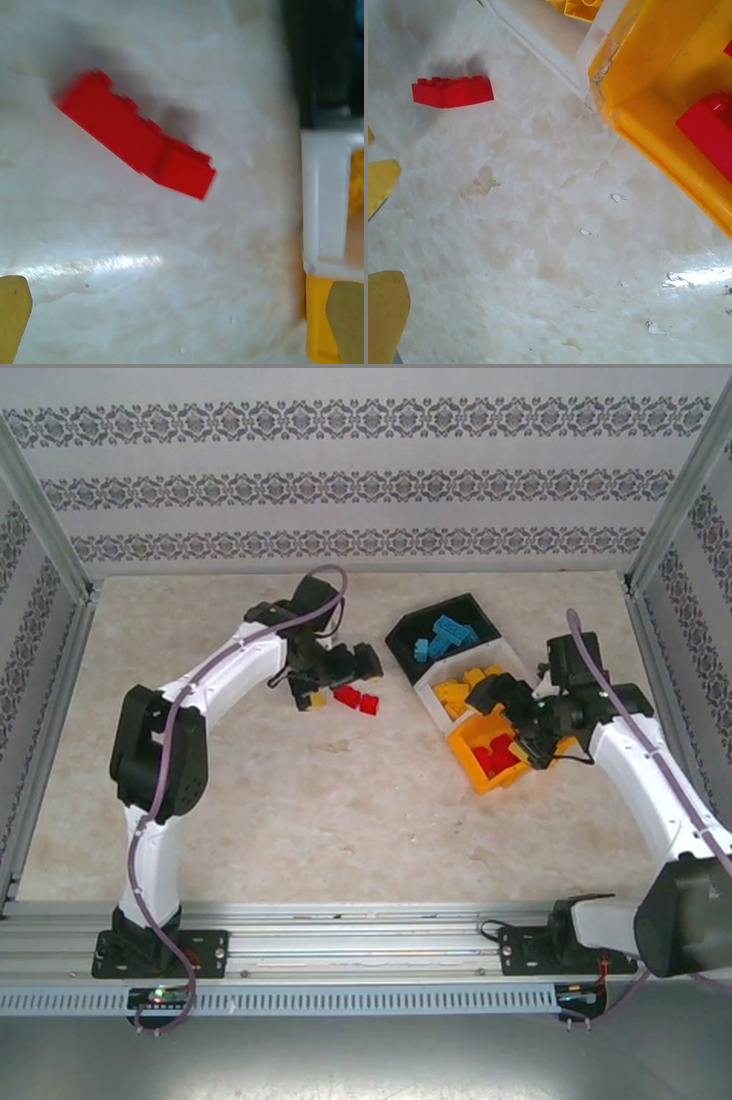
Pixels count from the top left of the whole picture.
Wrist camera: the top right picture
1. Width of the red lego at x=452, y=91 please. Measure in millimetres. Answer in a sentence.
For the red lego at x=452, y=91, the width is 26 mm.
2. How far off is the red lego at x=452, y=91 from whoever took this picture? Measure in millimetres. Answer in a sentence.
In this image, the depth of the red lego at x=452, y=91 is roughly 310 mm.
